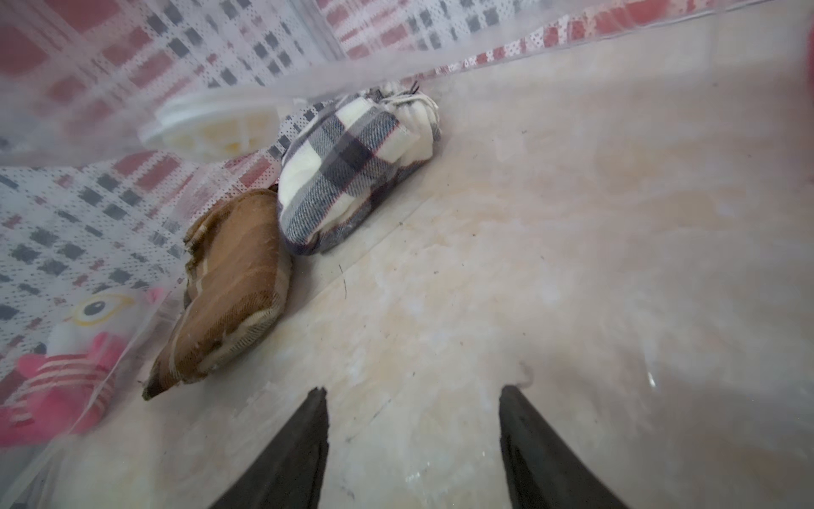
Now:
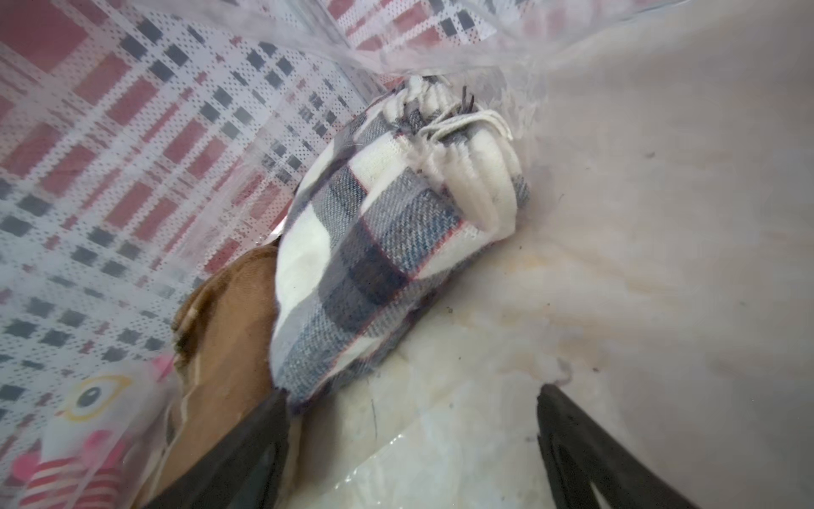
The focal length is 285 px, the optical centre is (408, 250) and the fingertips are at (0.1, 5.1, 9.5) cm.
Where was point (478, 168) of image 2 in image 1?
[412, 114]
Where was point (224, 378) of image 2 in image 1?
[234, 263]
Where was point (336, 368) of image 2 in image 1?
[326, 219]
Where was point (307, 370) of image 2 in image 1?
[309, 216]
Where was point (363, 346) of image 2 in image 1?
[344, 205]
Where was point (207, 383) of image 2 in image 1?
[219, 266]
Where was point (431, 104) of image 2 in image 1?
[388, 89]
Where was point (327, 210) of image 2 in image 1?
[319, 142]
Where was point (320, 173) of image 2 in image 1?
[313, 124]
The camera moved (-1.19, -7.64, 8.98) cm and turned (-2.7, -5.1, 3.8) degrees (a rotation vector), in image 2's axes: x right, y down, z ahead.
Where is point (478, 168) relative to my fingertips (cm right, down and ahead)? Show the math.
Same point in image 1: (412, 114)
Lens distortion: small, but non-square pixels can throw off triangulation
Depth by eye ≈ 16.0 cm
Right of the camera ≈ 3.9 cm
Down from the camera ≈ -4.3 cm
Offset = (right, down, depth) − fingertips = (3.9, -4.3, 16.0) − (0.1, 5.1, 9.5) = (3.8, -9.4, 6.5) cm
Between the fingers? no
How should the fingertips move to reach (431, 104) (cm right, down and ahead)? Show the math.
Same point in image 1: (388, 89)
Lens distortion: small, but non-square pixels can throw off triangulation
Depth by eye ≈ 20.9 cm
Right of the camera ≈ 1.7 cm
Down from the camera ≈ -10.0 cm
Offset = (right, down, depth) − fingertips = (1.7, -10.0, 20.9) − (0.1, 5.1, 9.5) = (1.6, -15.1, 11.4) cm
Between the fingers? no
